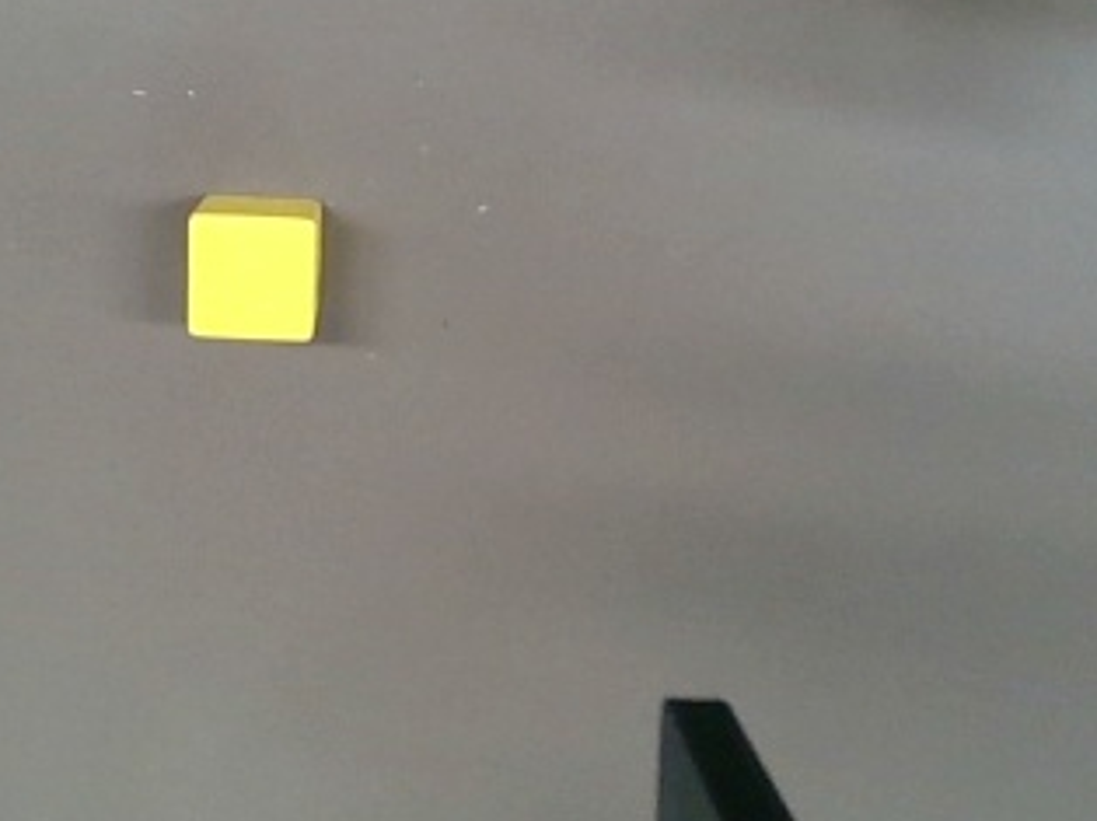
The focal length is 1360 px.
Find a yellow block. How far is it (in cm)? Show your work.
Location: (253, 249)
Opposite edges: (256, 197), (256, 340)
Span in pixels = 340 - 197 = 143 px
Physical span ≈ 5.6 cm
Distance = focal length * physical span / span in pixels = 1360 * 5.6 / 143 = 53.3 cm
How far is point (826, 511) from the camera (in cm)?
58.9
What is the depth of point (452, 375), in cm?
58.0
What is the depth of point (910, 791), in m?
0.614
